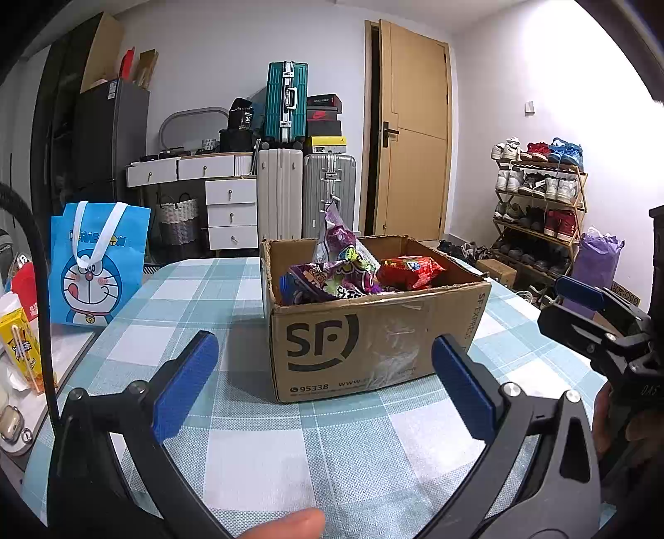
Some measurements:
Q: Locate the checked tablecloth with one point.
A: (257, 447)
